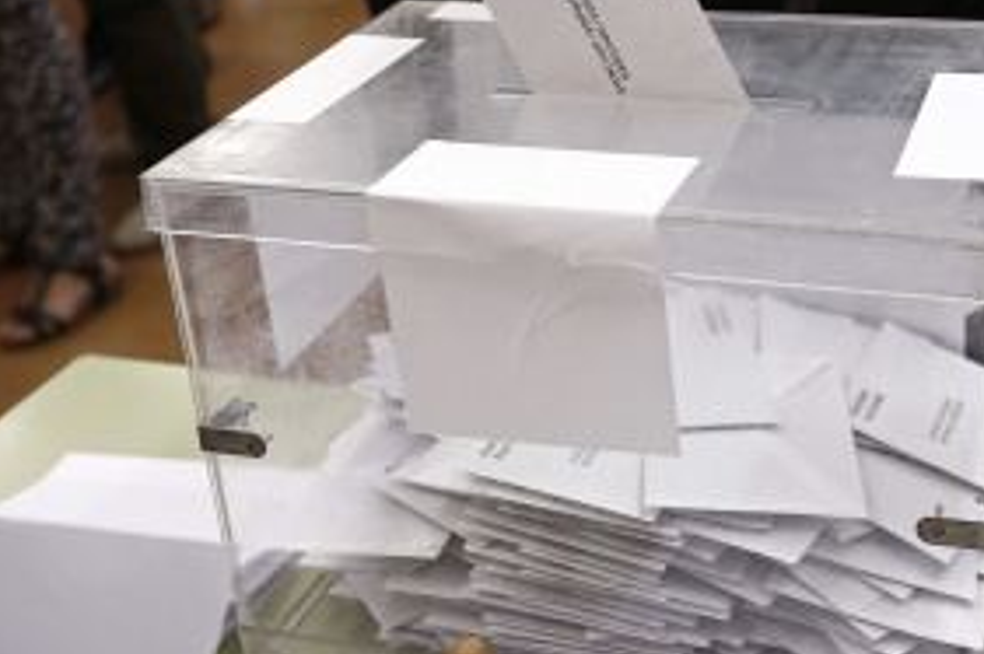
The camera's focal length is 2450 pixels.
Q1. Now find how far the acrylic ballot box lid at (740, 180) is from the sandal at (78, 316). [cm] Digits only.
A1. 232

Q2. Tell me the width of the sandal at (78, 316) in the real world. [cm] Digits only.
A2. 9

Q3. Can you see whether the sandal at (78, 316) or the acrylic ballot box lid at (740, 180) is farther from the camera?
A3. sandal

